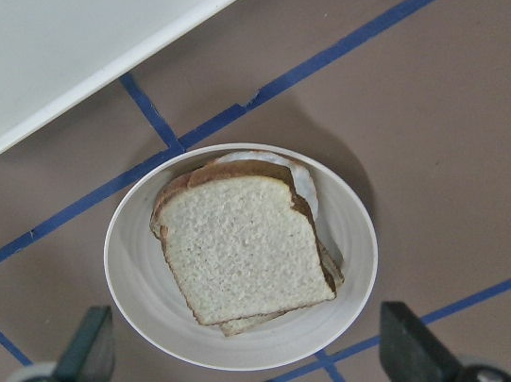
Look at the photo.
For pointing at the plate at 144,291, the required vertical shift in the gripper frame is down.
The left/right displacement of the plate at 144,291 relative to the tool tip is 65 mm to the left.
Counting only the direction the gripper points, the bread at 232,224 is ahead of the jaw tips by 123 mm.
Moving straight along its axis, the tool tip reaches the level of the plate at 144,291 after 186 mm.
